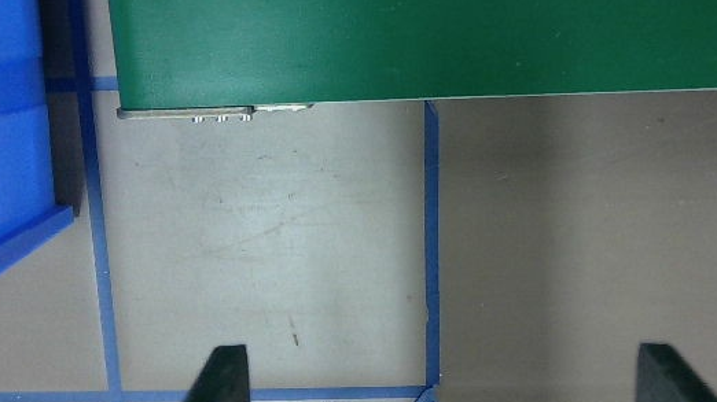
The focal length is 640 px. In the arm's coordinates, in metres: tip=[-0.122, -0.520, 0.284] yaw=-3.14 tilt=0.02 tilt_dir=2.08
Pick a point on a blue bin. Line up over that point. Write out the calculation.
Blue bin: pixel (8, 214)
Spot straight below the gripper: (415, 154)
Offset right in the picture ~ -0.252 m
Offset up in the picture ~ -0.022 m
Picture right, in the arm's axes = (cos(yaw), sin(yaw)) = (cos(-3.14), sin(-3.14)) = (-1.000, -0.002)
Picture up, in the arm's axes = (-sin(yaw), cos(yaw)) = (0.002, -1.000)
Move = offset right * picture right + offset up * picture up = -0.252 * (-1.000, -0.002) + (-0.022) * (0.002, -1.000) = (0.252, 0.023) m
New position = tip + move = (-0.122, -0.520) + (0.252, 0.023) = (0.130, -0.497) m
Distance to move = sqrt(0.252**2 + 0.023**2) = 0.253 m
Lined up already (within 0.02 m)? 0.253 >= 0.02, so no
